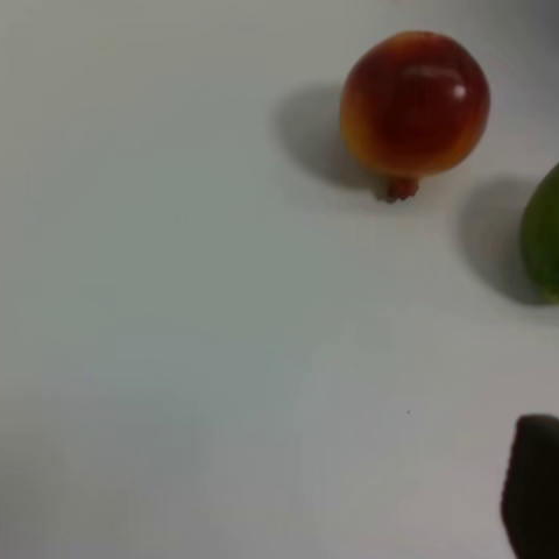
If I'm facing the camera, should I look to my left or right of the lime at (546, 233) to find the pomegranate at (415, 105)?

Right

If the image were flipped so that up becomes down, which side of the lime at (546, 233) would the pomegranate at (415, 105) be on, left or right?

Left

